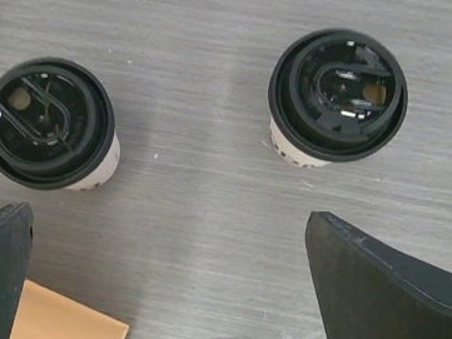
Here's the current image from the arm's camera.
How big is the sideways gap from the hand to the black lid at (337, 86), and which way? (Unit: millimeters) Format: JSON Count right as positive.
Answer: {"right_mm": 104}
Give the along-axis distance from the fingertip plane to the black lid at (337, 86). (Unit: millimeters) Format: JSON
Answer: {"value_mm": 152}
